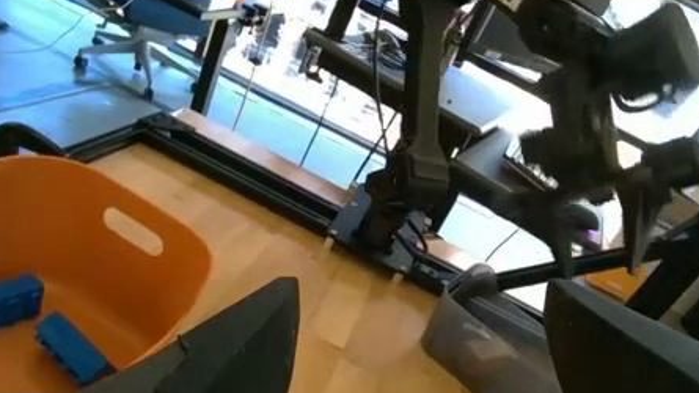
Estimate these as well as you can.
Question: distance from camera to pixel <594, 253>, in cm? Digits only.
Answer: 66.1

Question: distance from camera to pixel <60, 104>, in cm? Digits only.
Answer: 256.5

Question: distance from camera to pixel <696, 157>, in cm? Digits only.
Answer: 39.4

Question: distance from camera to pixel <277, 235>, in cm? Digits only.
Answer: 70.2

Question: distance from camera to pixel <330, 157>, in cm? Digits only.
Answer: 311.7

Question: distance from camera to pixel <222, 335>, in cm? Digits only.
Answer: 7.8

